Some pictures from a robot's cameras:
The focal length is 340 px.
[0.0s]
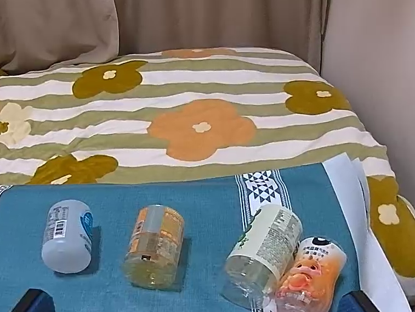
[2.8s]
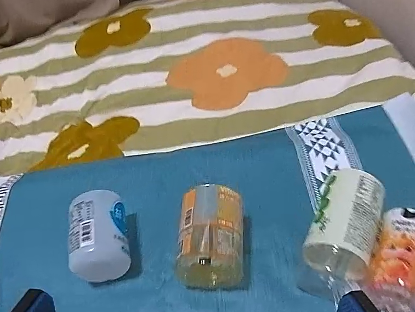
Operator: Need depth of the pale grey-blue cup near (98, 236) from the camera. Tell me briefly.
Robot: The pale grey-blue cup near (98, 236) sits about 11.9in away.
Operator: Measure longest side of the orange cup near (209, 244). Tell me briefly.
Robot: Estimated 3.8in.
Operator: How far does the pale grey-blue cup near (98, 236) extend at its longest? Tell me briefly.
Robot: Roughly 3.7in.
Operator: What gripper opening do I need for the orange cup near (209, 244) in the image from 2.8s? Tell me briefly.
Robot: It's about 2.2in across.
